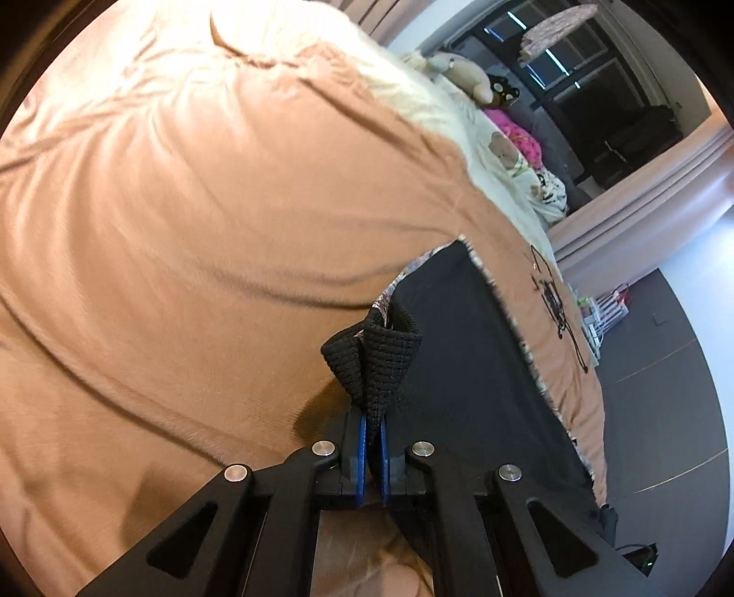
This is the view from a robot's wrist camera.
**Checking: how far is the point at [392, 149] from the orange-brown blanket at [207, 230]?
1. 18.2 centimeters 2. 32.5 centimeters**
2

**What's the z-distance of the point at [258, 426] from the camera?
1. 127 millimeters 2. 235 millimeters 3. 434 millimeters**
1

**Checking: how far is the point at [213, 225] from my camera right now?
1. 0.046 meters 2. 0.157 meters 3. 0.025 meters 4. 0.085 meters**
2

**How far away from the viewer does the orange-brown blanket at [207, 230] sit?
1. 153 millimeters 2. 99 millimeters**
1

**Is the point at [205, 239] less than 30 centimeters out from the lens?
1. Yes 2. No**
1

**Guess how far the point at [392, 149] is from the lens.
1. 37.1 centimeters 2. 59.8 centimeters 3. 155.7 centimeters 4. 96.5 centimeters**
1

